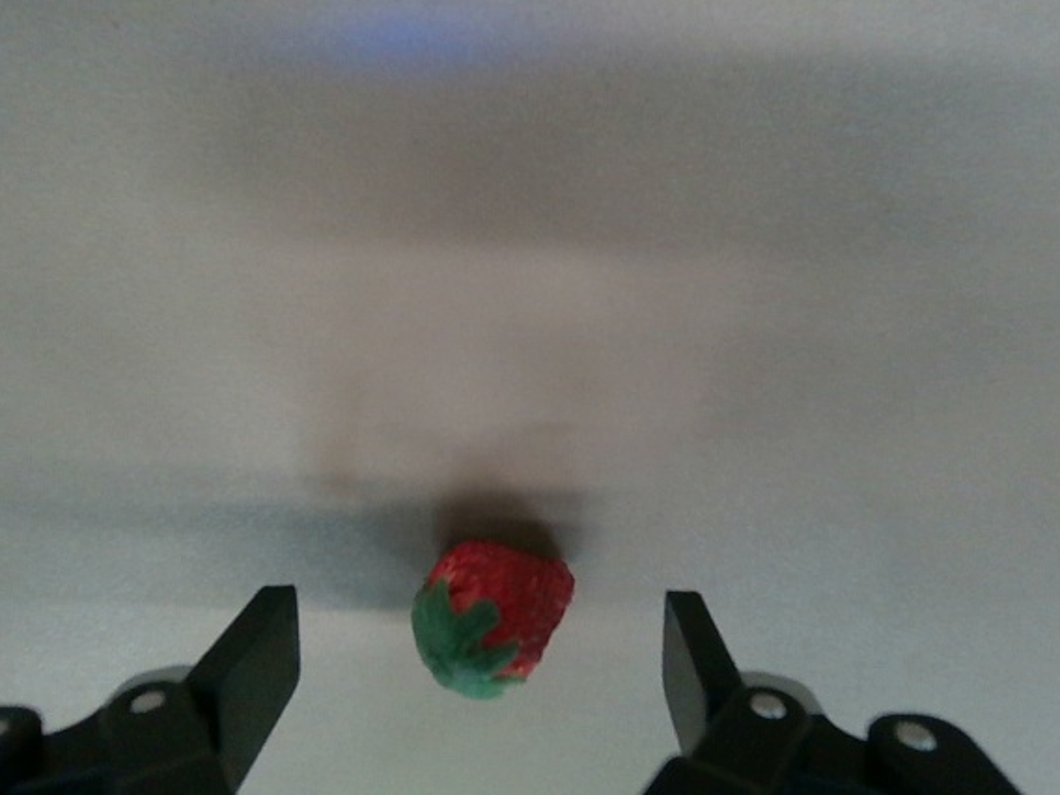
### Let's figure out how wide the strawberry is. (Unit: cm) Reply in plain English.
The width of the strawberry is 3 cm.

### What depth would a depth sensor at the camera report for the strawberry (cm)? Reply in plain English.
The photo places the strawberry at a depth of 15 cm.

